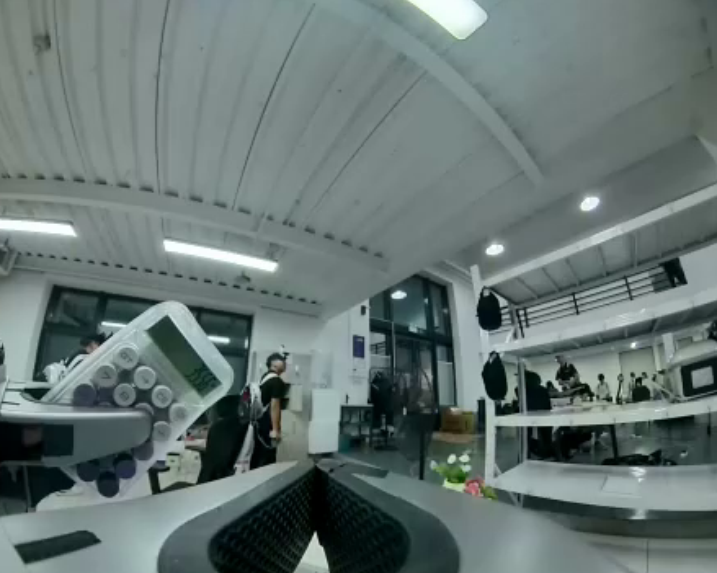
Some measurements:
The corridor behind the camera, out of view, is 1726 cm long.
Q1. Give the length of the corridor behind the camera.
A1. The corridor is 1726 cm long.

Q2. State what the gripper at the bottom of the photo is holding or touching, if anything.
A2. The gripper at the bottom isn't holding anything that can be seen.

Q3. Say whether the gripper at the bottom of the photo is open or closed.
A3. Closed, or nearly so

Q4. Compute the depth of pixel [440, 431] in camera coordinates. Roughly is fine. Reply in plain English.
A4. From where the picture was taken, pixel [440, 431] is about 5.5 metres away.

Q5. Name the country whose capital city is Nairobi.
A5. Kenya

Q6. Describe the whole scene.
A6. This is a wide-angle view of a large indoor workspace with a ribbed white ceiling, bright lights and dark-framed windows and doors. A person in dark clothes and a cap stands near the middle, with more people in the background on the right. White shelves with black bags hanging from them stand on the right, and there are flowers near the bottom.

